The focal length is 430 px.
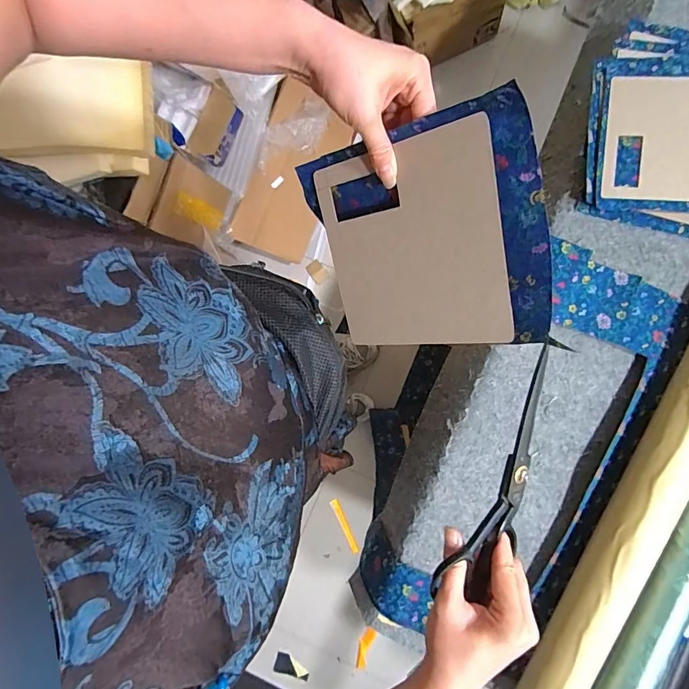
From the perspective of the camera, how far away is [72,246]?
209mm

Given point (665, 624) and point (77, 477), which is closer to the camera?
point (77, 477)

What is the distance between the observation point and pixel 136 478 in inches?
7.95

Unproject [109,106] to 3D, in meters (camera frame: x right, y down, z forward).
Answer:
(-0.392, -0.399, 0.761)

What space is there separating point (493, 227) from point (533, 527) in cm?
52.5

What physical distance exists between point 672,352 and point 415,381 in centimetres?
83.6

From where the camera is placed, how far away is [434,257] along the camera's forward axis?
14.71 inches

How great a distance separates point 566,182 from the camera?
665 mm

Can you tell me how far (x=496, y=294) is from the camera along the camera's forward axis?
13.72 inches

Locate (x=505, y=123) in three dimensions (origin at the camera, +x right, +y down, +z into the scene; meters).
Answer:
(0.119, -0.163, 0.314)

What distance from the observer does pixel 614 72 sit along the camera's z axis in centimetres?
62.3

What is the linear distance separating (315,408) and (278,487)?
7.14 inches

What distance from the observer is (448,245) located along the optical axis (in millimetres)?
359

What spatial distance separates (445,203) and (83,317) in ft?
0.886

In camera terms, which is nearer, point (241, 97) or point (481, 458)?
point (481, 458)

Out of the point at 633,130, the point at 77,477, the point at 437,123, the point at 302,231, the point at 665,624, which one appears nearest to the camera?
the point at 77,477

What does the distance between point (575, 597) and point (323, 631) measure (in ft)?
3.724

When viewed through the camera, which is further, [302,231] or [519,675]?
[302,231]

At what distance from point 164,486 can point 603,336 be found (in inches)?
25.28

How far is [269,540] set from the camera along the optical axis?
279 millimetres

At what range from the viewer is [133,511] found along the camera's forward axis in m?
0.193

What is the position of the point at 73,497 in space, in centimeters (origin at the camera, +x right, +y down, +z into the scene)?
(-10.5, 6.0, 17.4)

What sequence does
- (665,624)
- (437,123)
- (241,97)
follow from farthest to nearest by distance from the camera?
1. (241,97)
2. (665,624)
3. (437,123)
